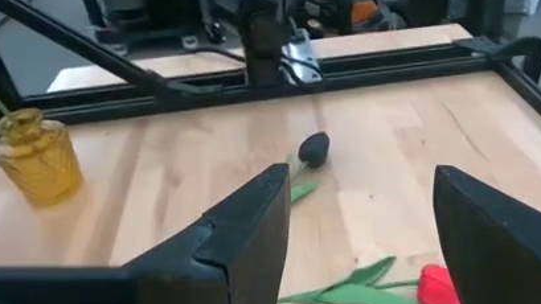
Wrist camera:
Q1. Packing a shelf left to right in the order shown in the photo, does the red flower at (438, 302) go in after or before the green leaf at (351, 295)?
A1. After.

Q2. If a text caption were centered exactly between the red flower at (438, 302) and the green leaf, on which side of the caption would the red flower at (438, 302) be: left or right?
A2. Right.

